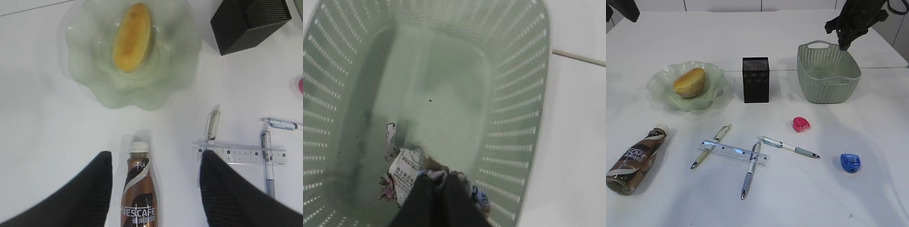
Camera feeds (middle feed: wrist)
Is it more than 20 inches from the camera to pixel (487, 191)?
No.
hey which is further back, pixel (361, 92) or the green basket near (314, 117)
The farther one is pixel (361, 92).
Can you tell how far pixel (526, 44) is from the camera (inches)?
Maybe 9.7 inches.
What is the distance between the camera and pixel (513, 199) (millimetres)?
Roughly 210 millimetres.
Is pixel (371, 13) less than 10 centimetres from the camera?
No.
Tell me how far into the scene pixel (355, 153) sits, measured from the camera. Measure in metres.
Estimated at 0.274 metres.
